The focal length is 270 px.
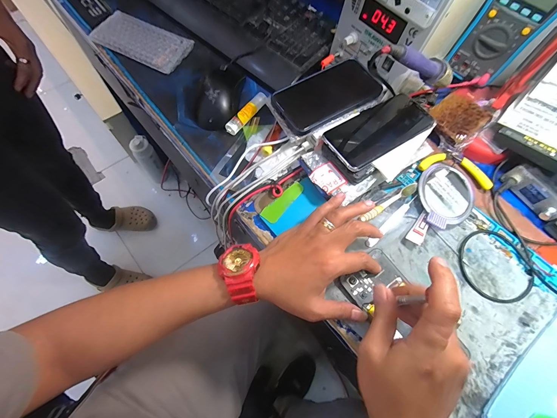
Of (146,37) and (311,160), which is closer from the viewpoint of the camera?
(311,160)

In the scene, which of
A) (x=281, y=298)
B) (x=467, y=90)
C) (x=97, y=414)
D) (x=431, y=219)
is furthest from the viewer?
(x=467, y=90)

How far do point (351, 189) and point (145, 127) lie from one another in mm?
902

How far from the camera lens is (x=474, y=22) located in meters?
0.417

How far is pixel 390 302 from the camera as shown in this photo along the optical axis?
25.5cm

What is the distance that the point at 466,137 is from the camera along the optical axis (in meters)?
0.409

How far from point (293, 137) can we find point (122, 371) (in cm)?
48.8

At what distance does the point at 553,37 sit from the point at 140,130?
3.738 feet

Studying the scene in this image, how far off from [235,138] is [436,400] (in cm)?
38.9

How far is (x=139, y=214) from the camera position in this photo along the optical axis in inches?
45.77

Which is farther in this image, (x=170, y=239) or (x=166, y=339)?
(x=170, y=239)

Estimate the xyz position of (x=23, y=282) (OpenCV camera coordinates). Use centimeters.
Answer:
(-125.1, 36.0, 133.5)

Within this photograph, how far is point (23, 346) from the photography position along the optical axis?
0.823 ft

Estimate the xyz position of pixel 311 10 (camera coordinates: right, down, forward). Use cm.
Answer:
(6.2, -37.2, 50.9)

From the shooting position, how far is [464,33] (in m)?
0.436

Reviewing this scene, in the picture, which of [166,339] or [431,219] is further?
[166,339]

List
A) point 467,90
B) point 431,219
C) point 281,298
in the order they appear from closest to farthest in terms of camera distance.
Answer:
1. point 281,298
2. point 431,219
3. point 467,90

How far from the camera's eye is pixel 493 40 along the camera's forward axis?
0.414 meters

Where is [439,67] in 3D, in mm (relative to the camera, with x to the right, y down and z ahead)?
(212, -186, 358)

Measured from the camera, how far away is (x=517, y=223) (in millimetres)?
396

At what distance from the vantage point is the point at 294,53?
463 millimetres

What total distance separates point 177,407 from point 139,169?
3.672ft

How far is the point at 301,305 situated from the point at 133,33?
546 mm
